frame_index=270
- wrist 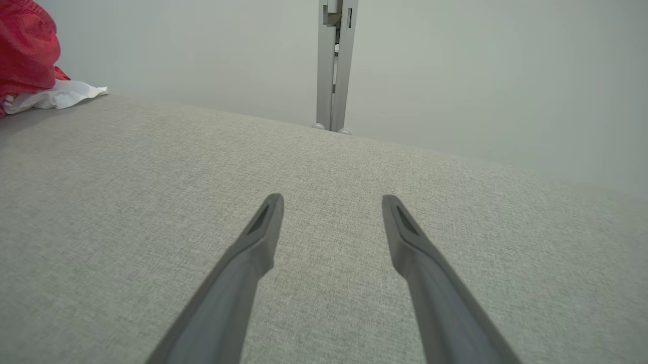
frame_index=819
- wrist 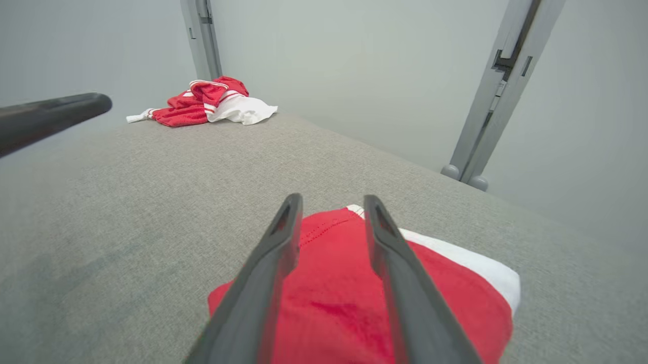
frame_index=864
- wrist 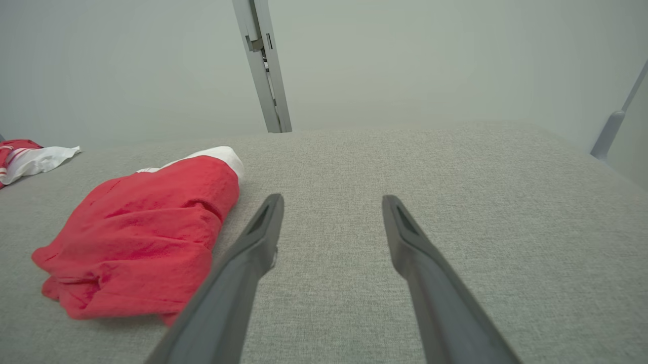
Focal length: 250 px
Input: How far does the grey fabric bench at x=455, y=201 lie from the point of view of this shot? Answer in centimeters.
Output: 24.6cm
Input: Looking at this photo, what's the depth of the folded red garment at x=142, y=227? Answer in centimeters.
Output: 19.7cm
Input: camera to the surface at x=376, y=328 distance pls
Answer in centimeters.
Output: 16.3cm
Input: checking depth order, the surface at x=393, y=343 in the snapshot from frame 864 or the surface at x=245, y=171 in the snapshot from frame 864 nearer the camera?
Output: the surface at x=393, y=343 in the snapshot from frame 864
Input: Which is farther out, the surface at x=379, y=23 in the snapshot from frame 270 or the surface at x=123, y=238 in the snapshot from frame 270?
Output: the surface at x=379, y=23 in the snapshot from frame 270
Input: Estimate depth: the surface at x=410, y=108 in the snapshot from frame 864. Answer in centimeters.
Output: 69.6cm
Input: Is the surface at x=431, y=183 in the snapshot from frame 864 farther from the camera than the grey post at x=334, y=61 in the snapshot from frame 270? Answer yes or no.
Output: no
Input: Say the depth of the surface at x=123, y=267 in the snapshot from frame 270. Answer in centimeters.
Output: 15.5cm
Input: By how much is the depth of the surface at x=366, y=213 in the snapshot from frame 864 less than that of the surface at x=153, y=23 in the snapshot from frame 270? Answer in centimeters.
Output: 38.7cm
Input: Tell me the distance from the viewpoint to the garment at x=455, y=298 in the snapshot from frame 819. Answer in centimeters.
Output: 14.5cm
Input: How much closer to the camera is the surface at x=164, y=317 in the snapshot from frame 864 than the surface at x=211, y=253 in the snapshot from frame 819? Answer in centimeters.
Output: 4.9cm
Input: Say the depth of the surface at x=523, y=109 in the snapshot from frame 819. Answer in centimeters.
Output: 47.8cm
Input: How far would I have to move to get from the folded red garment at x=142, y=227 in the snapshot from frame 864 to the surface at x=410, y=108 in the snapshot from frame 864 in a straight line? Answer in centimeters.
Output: 67.5cm
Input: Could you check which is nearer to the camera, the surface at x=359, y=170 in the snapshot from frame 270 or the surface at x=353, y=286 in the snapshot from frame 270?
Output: the surface at x=353, y=286 in the snapshot from frame 270
